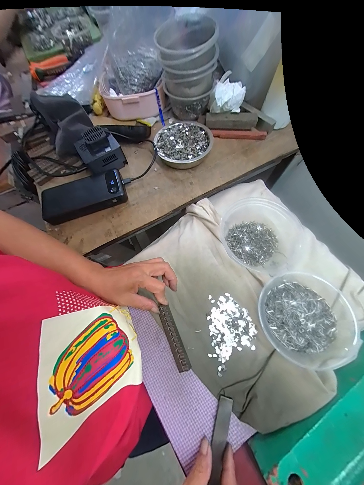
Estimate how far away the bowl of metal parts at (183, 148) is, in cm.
34.5
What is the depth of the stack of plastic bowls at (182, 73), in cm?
33.0
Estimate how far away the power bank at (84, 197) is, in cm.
31.6
